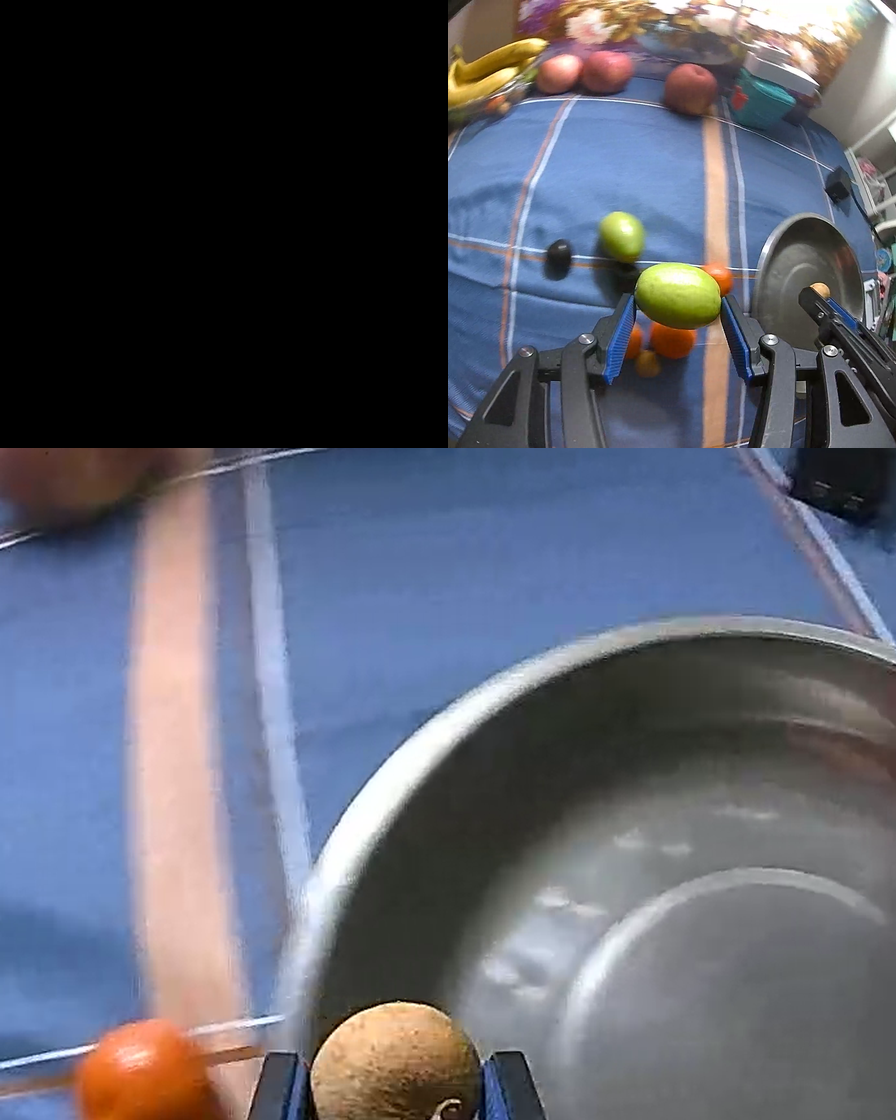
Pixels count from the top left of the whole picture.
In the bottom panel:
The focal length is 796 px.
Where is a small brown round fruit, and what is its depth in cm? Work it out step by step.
Pixel: (393, 1085)
Opposite edges: (312, 1103), (480, 1070)
Size in the image = √((480 − 312)² + (1103 − 1070)²) = 171 px
True size ≈ 2.5 cm
Depth = focal length × true size ÷ size in the image = 796 × 2.5 ÷ 171 = 11.6 cm
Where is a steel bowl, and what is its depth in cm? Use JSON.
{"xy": [780, 969], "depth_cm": 18.5}
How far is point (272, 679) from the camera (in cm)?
23.6
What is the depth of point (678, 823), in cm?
20.3
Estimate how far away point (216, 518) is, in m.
0.273
